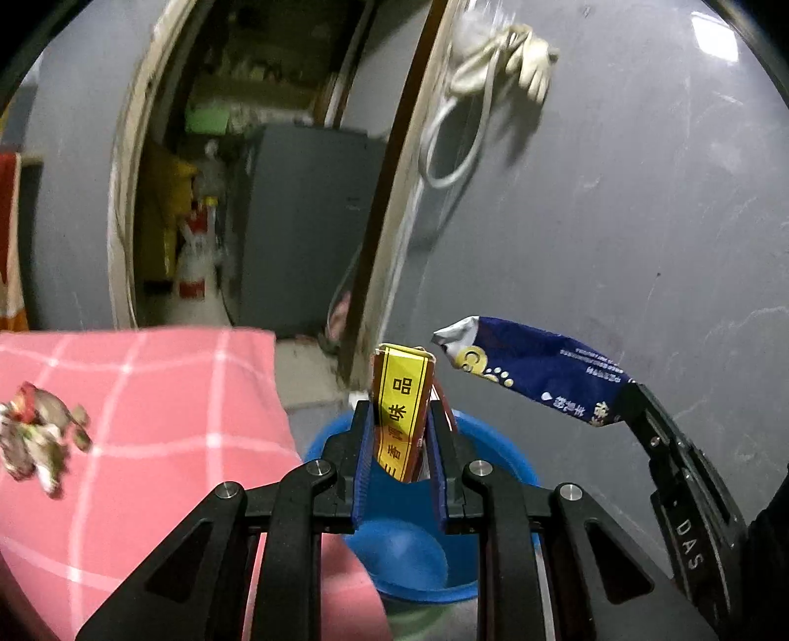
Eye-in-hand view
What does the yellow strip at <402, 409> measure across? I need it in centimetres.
around 1.9 centimetres
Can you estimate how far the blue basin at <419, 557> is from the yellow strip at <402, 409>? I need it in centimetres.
around 47.9 centimetres
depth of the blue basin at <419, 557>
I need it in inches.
around 16.6 inches
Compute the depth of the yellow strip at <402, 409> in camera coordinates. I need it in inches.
around 4.5 inches
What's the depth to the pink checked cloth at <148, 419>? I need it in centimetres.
around 16.7 centimetres
